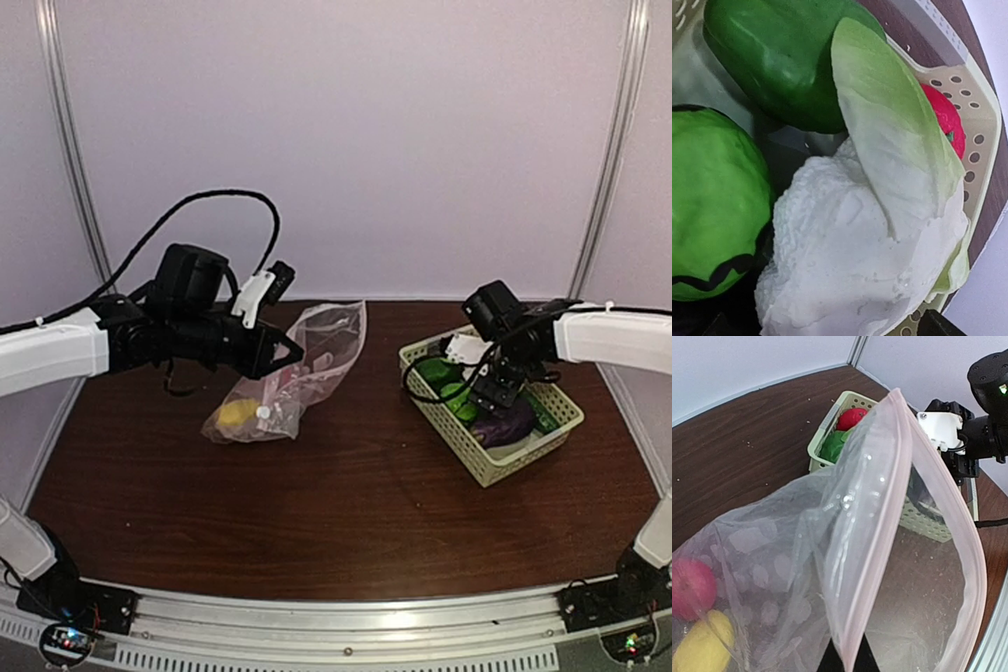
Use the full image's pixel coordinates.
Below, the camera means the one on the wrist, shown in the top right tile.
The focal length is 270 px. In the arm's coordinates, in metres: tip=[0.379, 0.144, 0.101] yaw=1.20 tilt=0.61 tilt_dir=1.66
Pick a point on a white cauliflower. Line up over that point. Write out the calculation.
White cauliflower: at (871, 259)
Going straight down, the gripper lands at: (824, 329)
Error right in the image ≈ 0.013 m
Error up in the image ≈ 0.030 m
Image right, in the arm's axes = (cos(yaw), sin(yaw)) = (cos(1.20), sin(1.20)) = (0.362, 0.932)
Image up, in the arm's axes = (-sin(yaw), cos(yaw)) = (-0.932, 0.362)
Move = error right × image right + error up × image up = 0.013 × (0.362, 0.932) + 0.030 × (-0.932, 0.362) = (-0.023, 0.023) m
Goal = tip + move = (0.379, 0.144) + (-0.023, 0.023) = (0.356, 0.167) m
Length of the move = √((-0.023)² + 0.023²) = 0.033 m
Lined up already (within 0.02 m)? 0.033 ≥ 0.02, so no
